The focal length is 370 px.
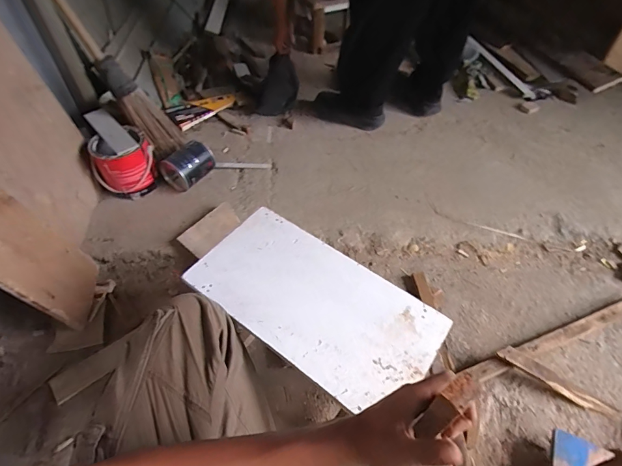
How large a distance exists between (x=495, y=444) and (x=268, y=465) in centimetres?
59.6

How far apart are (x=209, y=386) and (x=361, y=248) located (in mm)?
610

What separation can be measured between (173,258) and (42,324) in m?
0.327

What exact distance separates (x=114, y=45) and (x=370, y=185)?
1.049m

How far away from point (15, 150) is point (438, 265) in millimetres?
1079

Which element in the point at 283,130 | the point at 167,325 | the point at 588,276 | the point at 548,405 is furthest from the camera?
the point at 283,130

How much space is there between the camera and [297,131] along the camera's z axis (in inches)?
52.85

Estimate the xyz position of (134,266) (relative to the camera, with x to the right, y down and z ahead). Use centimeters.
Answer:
(-47.5, 9.0, 100.5)

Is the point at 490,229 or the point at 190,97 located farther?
the point at 190,97

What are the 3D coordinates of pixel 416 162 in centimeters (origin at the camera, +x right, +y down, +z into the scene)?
(34.2, -22.9, 121.2)

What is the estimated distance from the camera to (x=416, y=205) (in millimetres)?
1092

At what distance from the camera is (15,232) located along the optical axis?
0.748 metres

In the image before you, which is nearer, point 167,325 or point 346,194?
point 167,325

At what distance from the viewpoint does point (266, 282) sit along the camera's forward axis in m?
0.663

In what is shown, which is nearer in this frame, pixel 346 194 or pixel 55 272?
pixel 55 272

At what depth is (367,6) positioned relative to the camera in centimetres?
103.3

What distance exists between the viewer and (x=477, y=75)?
1529 millimetres

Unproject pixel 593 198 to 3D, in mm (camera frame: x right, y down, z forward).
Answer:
(850, -103, 1125)

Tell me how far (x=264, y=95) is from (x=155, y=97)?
38.4cm

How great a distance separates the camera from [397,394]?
0.381m

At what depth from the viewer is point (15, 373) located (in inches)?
33.89

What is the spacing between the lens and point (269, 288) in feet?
2.152

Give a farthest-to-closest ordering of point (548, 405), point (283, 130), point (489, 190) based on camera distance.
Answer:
point (283, 130) → point (489, 190) → point (548, 405)
